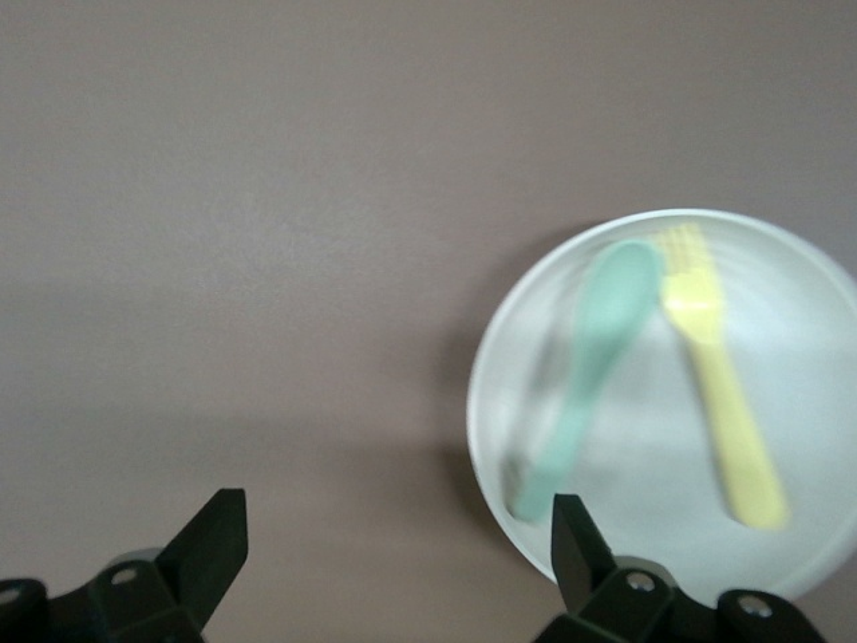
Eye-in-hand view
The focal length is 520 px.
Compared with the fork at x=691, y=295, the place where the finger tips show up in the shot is lower.
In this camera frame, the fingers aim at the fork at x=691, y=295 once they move up.
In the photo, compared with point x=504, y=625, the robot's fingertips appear higher.
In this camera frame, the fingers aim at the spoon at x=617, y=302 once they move up.
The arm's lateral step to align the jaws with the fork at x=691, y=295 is 141 mm right.
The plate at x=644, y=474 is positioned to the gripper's right.
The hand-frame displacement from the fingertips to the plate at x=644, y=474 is 122 mm right, 25 mm down and 107 mm forward.
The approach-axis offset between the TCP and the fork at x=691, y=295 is 104 mm.
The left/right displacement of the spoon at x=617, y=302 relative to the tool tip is 101 mm right.
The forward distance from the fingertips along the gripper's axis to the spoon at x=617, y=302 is 96 mm.
